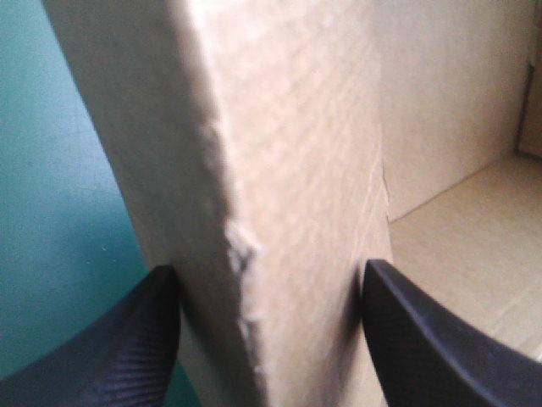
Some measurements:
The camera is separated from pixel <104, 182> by 31.0 cm.
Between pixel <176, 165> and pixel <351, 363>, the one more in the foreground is pixel <176, 165>.
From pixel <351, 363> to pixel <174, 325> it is 5.6 cm.
